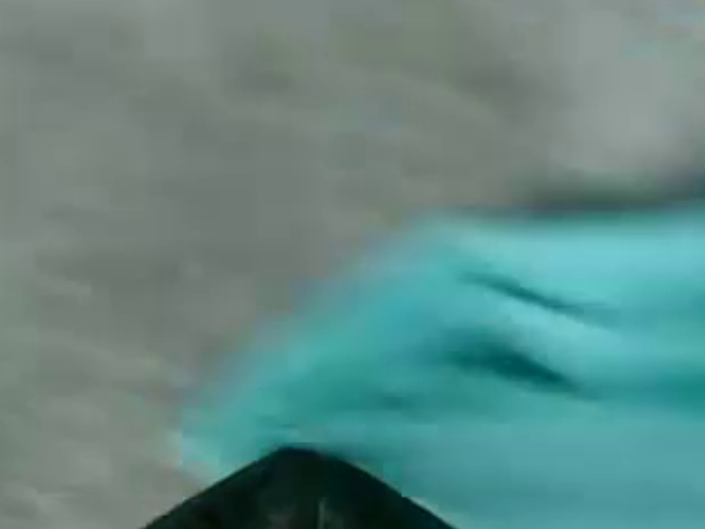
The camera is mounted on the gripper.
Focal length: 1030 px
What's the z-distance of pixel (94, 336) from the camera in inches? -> 5.0
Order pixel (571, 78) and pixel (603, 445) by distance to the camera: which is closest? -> pixel (571, 78)
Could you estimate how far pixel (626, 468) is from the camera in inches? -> 5.0
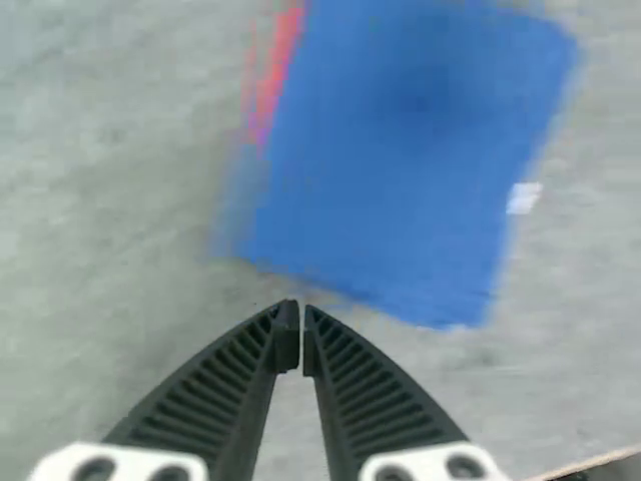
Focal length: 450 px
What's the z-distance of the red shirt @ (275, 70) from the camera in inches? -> 10.6
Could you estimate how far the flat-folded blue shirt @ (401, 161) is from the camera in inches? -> 11.2
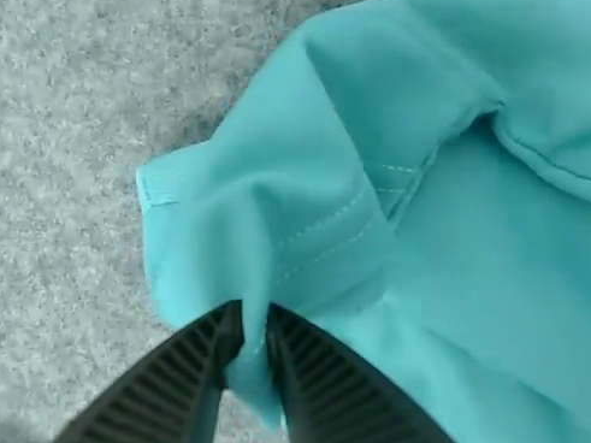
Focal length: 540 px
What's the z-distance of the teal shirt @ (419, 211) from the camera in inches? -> 6.5
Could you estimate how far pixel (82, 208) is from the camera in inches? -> 7.5
